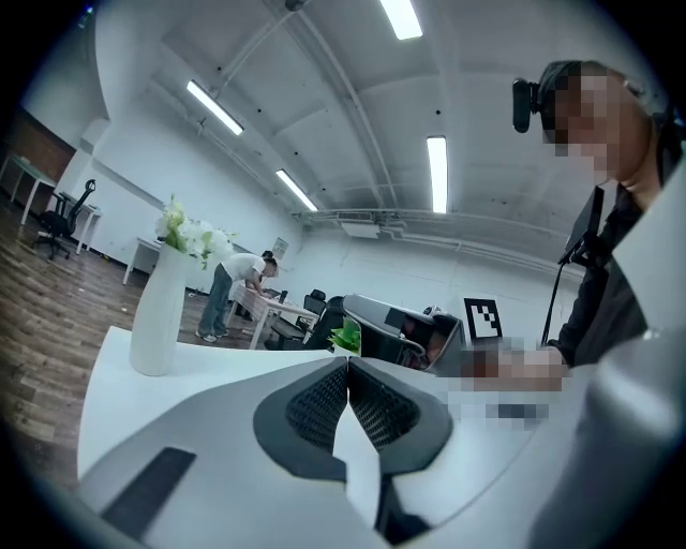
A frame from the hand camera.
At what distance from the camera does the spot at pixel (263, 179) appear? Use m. 3.341 metres
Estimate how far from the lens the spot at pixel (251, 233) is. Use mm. 3878 millimetres
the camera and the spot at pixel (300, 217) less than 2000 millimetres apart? no
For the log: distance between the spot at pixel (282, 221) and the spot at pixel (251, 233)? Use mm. 1030 millimetres
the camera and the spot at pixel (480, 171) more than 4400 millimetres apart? no
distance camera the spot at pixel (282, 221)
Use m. 4.541 metres
